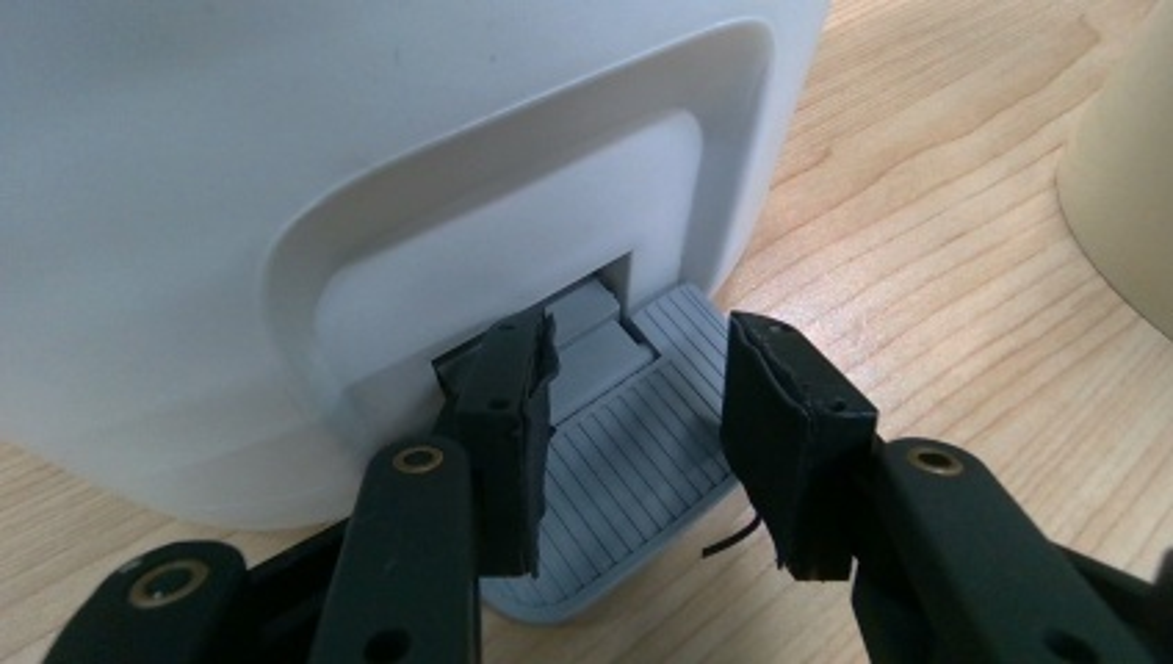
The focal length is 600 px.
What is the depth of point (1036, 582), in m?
0.051
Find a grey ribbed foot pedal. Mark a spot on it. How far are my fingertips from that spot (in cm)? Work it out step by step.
Where the fingertips would meet: at (637, 372), depth ~ 11.4 cm
Grey ribbed foot pedal: at (637, 471), depth ~ 9.5 cm
Forward = object depth - fingertip depth = 9.5 - 11.4 = -1.9 cm
Right of the fingertips ~ -0.2 cm
Down from the fingertips ~ 1.5 cm
Distance = sqrt(forward**2 + right**2 + down**2) = sqrt((-1.9)**2 + (-0.2)**2 + 1.5**2) = 2.4 cm
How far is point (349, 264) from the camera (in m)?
0.071
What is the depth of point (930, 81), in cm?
19.5
